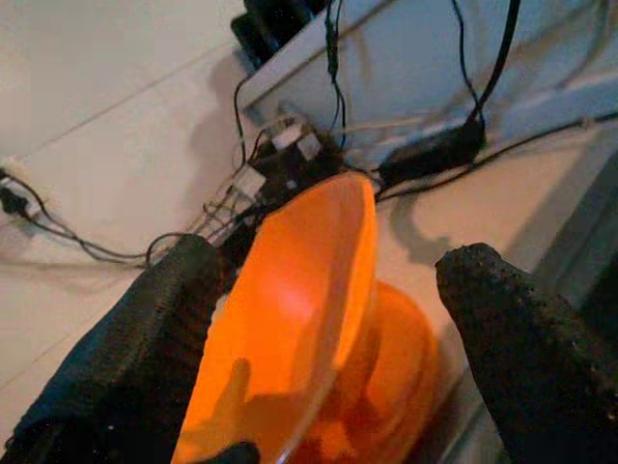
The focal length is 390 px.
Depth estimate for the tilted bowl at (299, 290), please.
It's 30.3 cm away.
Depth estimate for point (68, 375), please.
It's 5.7 cm away.
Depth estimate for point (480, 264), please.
It's 8.6 cm away.
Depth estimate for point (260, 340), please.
It's 29.8 cm away.
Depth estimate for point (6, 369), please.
It's 64.6 cm away.
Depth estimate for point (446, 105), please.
It's 47.3 cm away.
